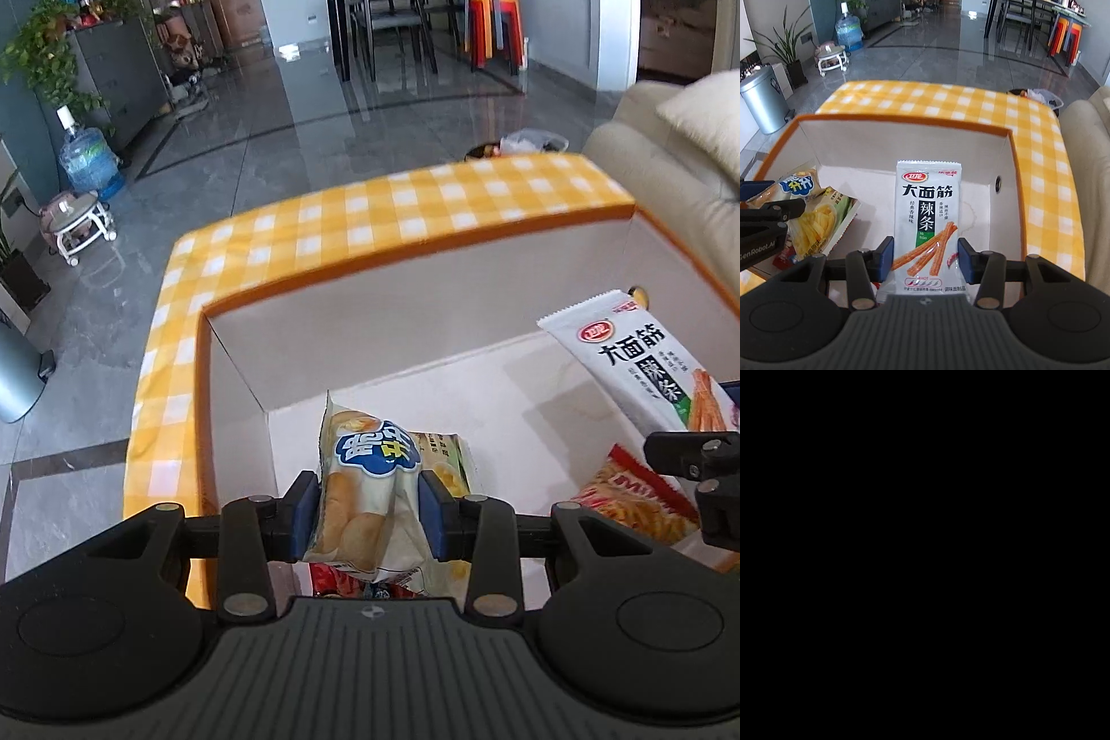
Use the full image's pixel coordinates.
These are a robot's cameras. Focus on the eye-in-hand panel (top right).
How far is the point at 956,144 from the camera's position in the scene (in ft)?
0.854

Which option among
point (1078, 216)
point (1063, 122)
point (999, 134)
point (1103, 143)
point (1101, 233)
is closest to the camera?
point (999, 134)

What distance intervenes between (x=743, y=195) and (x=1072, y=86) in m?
2.235

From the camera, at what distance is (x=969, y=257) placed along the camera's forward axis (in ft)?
0.341

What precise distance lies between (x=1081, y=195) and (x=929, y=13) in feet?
14.134

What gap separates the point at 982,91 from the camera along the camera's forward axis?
1.570ft

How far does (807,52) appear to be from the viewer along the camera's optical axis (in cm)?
159.9

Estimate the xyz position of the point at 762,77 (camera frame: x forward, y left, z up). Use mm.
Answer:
(822, 907, 616)

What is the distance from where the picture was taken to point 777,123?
1.064m

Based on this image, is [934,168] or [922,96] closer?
[934,168]

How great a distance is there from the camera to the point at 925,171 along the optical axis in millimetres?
149

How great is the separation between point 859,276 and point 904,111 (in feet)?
1.330

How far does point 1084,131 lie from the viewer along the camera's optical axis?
1.616 feet

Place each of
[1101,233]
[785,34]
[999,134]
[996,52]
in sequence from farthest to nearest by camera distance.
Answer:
[996,52], [785,34], [1101,233], [999,134]

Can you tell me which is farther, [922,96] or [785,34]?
[785,34]

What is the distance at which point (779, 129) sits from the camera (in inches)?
43.01

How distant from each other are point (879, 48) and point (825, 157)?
2.050m

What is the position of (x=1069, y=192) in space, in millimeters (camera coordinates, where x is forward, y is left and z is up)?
(309, -250, -11)

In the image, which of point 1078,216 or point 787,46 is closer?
point 1078,216

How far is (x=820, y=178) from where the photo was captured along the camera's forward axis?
0.331 metres

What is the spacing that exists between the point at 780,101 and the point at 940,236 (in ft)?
4.508

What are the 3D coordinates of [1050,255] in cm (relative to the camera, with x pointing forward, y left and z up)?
(24.9, -17.5, -9.6)

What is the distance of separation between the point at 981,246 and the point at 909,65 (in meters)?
1.637
